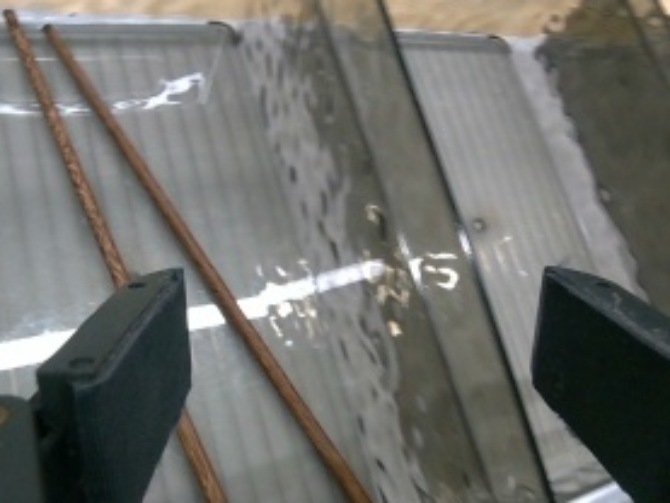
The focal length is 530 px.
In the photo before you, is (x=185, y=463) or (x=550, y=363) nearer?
(x=550, y=363)

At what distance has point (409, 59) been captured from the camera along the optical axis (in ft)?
1.025

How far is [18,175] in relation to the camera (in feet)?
0.671

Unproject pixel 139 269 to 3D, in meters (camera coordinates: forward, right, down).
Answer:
(0.208, -0.079, 0.007)

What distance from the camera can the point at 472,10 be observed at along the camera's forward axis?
1.045ft

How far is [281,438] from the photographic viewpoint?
8.07 inches

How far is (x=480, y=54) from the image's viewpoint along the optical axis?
336 millimetres

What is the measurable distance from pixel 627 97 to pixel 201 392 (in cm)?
26.5

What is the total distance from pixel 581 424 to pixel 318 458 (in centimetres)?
13.9

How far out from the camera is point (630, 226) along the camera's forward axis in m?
0.291

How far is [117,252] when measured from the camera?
205 mm

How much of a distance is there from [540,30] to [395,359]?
26.5 cm

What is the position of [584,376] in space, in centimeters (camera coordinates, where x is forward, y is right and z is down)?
(8.8, 4.2, 2.1)

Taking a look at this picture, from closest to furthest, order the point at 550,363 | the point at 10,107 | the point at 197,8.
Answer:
the point at 550,363, the point at 10,107, the point at 197,8

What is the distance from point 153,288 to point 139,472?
0.095 ft

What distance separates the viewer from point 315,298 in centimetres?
23.1

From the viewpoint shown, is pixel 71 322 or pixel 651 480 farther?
pixel 71 322

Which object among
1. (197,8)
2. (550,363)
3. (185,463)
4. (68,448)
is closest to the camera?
(68,448)

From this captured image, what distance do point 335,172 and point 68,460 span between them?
0.151 m

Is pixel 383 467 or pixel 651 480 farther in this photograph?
pixel 383 467

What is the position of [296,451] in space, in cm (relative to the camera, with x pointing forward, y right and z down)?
(20.5, -1.5, 7.9)

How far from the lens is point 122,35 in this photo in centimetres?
24.5

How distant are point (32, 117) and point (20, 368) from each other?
4.12 inches
